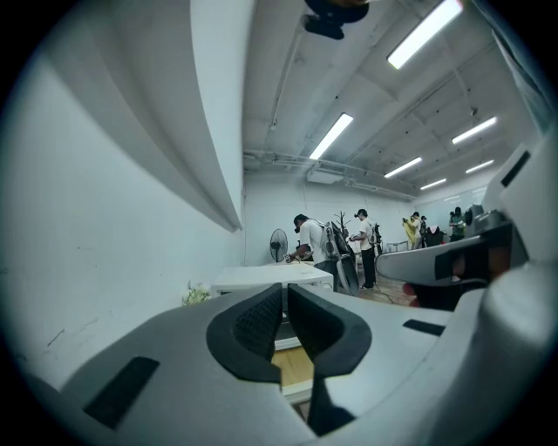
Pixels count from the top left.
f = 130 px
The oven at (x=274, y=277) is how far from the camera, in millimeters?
454 mm.
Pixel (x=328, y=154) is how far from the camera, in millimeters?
3180 mm.
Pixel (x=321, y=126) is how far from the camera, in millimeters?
2202 mm.
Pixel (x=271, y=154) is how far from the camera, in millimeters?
2895 mm.
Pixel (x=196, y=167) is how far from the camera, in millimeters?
524 mm.
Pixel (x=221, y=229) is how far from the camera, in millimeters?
1440 mm.
